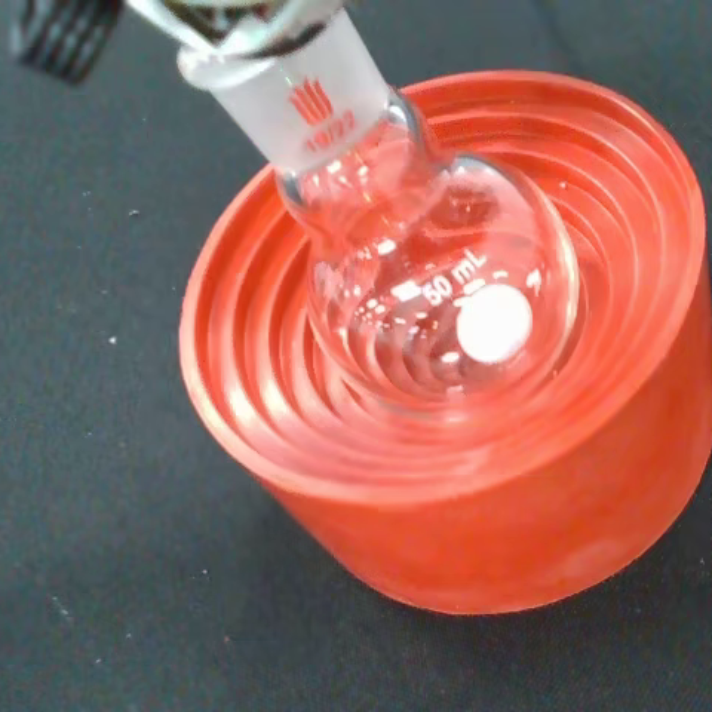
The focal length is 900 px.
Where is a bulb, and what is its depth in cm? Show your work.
Pixel: (444, 263)
Edge pixels: (316, 37), (496, 394)
Size in pixels = √((496 - 316)² + (394 - 37)²) = 400 px
Real size ≈ 6.1 cm
Depth = focal length · real size / size in pixels = 900 · 6.1 / 400 = 13.7 cm
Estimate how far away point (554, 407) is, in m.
0.140
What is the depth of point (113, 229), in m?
0.266
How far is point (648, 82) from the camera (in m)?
0.238
